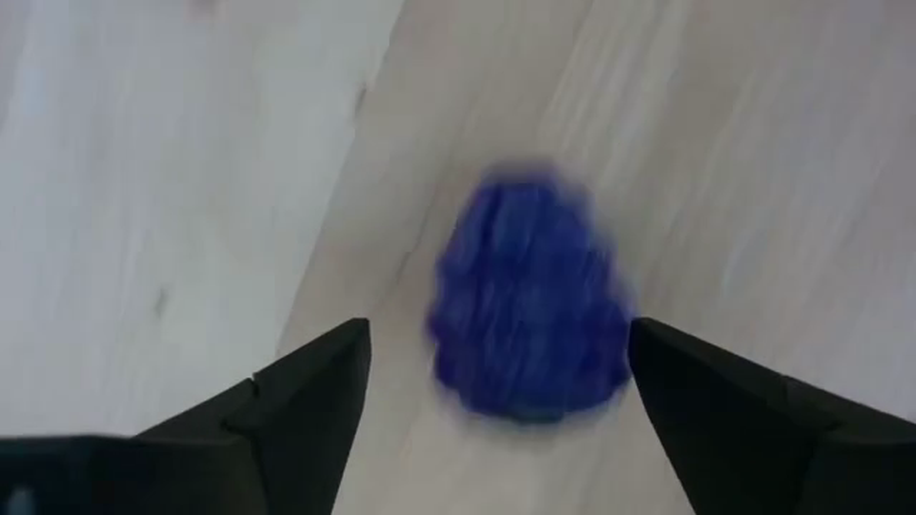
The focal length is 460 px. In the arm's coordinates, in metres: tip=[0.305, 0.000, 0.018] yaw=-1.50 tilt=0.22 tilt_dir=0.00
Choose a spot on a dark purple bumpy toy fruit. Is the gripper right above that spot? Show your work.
Dark purple bumpy toy fruit: at (530, 314)
Spot straight below the gripper: (504, 343)
Error right in the picture ≈ 0.004 m
Error up in the picture ≈ 0.010 m
Picture right, in the arm's axes = (cos(yaw), sin(yaw)) = (cos(-1.50), sin(-1.50)) = (0.071, -0.997)
Picture up, in the arm's axes = (-sin(yaw), cos(yaw)) = (0.997, 0.071)
Move = error right × picture right + error up × picture up = 0.004 × (0.071, -0.997) + 0.010 × (0.997, 0.071) = (0.010, -0.003) m
Goal = tip + move = (0.305, 0.000) + (0.010, -0.003) = (0.315, -0.003) m
Length of the move = √(0.010² + (-0.003)²) = 0.010 m
Lined up (within 0.02 m)? 0.010 < 0.02, so yes
